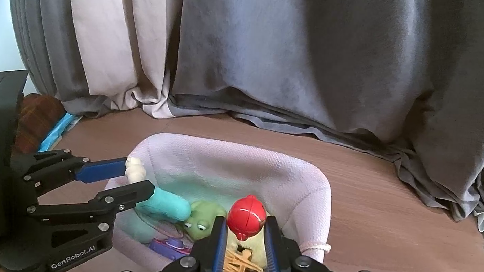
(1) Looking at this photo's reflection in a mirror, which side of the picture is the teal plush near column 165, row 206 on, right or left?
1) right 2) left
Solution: 1
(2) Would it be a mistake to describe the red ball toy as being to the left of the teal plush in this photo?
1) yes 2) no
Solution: 1
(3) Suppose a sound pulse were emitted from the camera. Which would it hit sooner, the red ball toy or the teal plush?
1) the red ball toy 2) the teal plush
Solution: 1
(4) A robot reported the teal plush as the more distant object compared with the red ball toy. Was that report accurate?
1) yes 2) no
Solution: 1
